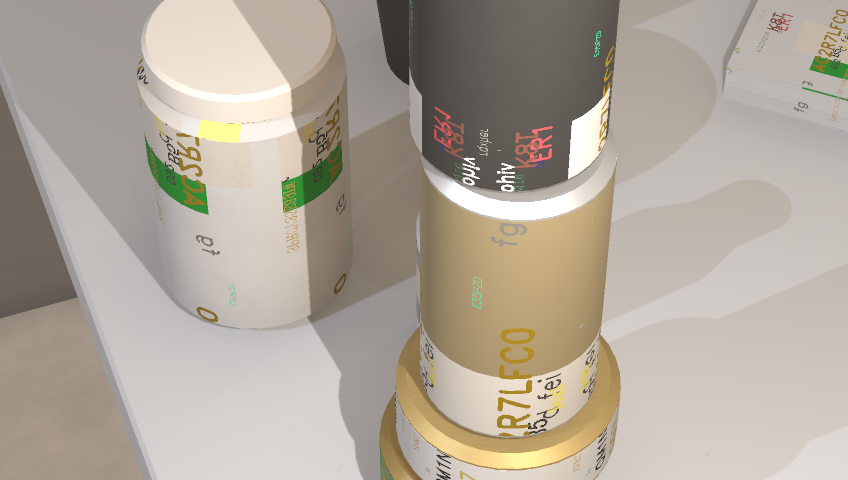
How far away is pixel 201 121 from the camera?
81.3cm

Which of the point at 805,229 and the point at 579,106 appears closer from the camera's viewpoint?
the point at 579,106

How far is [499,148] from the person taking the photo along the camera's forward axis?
2.179 ft

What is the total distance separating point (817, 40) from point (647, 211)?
0.418ft

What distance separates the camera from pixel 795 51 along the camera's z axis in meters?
0.989

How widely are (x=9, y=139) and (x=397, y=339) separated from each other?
1096 millimetres

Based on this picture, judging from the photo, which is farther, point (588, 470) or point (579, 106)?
point (588, 470)

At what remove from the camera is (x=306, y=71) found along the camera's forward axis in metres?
0.809

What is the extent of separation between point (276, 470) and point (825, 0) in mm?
368

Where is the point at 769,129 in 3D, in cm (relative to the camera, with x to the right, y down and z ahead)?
(16.1, -5.2, 98.3)

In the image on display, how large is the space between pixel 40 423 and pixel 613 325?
1179 millimetres

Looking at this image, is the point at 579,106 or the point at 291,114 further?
the point at 291,114

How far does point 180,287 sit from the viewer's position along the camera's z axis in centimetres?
89.1

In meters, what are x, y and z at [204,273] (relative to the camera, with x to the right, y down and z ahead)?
(-0.091, 0.014, 0.872)

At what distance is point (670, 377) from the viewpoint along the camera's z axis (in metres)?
0.880

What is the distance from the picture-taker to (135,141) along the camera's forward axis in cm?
97.8

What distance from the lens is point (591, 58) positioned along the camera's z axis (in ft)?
2.130
